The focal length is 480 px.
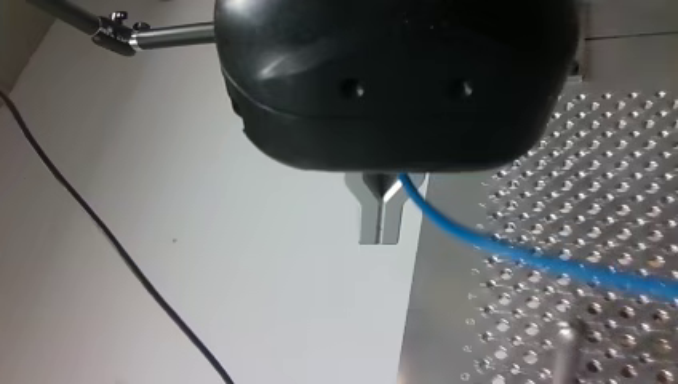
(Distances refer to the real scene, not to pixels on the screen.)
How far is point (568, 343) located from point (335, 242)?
205mm

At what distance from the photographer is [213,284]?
467 mm

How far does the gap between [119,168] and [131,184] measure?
4.1cm

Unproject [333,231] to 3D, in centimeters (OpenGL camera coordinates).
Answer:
(-1.0, -2.2, -45.1)

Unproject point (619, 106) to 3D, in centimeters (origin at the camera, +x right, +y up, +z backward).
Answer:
(23.5, 8.6, -41.6)

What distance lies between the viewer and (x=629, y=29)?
0.447 metres

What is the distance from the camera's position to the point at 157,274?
0.507 m

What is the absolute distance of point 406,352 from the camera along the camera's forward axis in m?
0.373

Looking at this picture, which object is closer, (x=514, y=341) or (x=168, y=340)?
(x=514, y=341)

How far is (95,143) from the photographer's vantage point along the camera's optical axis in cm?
64.1

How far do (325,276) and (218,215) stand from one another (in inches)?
5.83

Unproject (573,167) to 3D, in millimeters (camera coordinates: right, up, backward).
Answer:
(188, 33, -401)

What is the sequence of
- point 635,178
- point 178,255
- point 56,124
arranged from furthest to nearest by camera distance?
point 56,124 > point 178,255 > point 635,178

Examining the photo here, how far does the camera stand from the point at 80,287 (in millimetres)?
533

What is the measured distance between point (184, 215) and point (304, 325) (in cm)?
20.0

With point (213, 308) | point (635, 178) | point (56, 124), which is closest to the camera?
point (635, 178)

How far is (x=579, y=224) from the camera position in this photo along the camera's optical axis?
0.377 metres

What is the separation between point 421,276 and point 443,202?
0.070 m

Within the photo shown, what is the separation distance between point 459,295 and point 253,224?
216 millimetres

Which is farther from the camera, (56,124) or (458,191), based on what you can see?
(56,124)

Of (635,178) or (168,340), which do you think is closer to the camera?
(635,178)

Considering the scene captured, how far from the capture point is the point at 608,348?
33.0 centimetres

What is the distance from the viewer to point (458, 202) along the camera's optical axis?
0.420 metres
